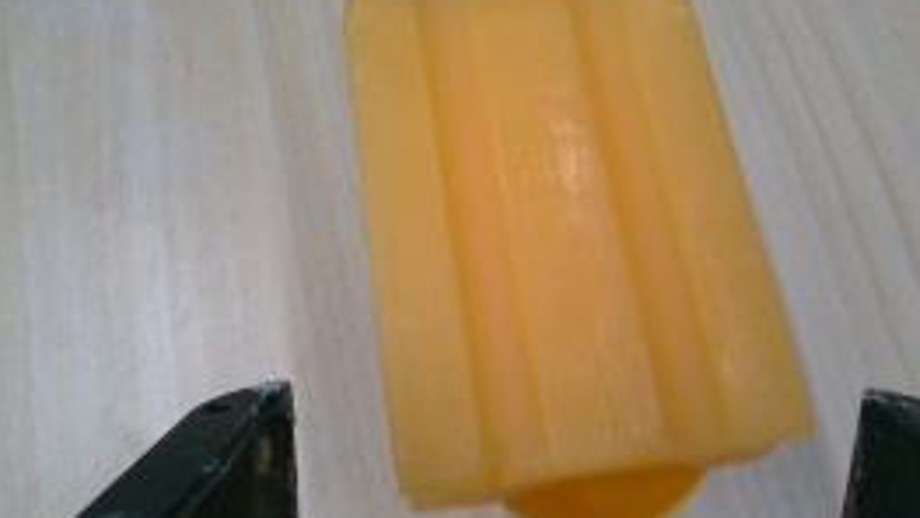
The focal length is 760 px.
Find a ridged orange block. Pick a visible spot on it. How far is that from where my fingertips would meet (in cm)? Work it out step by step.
Where the fingertips would meet: at (555, 414), depth ≈ 11.2 cm
Ridged orange block: at (592, 372), depth ≈ 12.9 cm
Ahead = object depth - fingertip depth = 12.9 - 11.2 = 1.7 cm
Right of the fingertips ≈ 0.8 cm
Down from the fingertips ≈ -0.6 cm
Total distance = √(ahead² + right² + down²) = √(1.7² + 0.8² + (-0.6)²) = 2.0 cm
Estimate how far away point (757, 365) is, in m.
0.13
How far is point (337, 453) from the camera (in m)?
0.21
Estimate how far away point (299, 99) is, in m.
0.25
